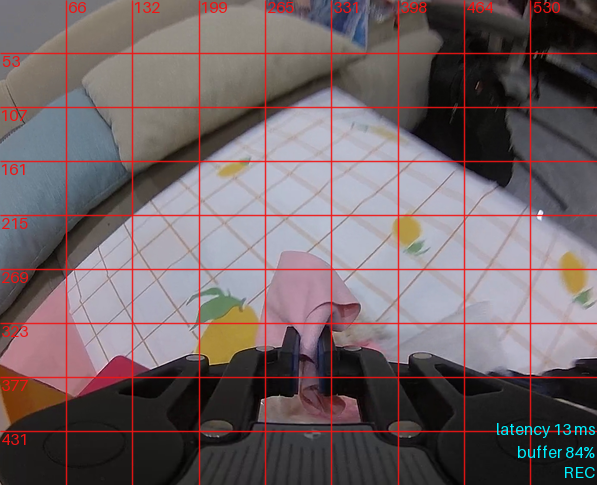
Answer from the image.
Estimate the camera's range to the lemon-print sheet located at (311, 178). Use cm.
Roughly 37 cm.
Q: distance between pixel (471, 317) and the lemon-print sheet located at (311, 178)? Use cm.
About 23 cm, straight-line.
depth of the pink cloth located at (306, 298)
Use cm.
Maybe 14 cm.
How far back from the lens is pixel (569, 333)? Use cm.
About 21 cm.
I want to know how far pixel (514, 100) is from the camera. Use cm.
It's roughly 103 cm from the lens.
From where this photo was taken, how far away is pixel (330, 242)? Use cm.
I'd say 31 cm.
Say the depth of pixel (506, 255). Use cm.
Around 27 cm.
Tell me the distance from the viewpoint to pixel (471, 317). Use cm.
Maybe 24 cm.
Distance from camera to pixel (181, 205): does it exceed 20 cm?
yes
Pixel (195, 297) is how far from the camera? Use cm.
Pixel (195, 297) sits about 30 cm away.
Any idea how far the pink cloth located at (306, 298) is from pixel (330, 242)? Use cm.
Roughly 17 cm.
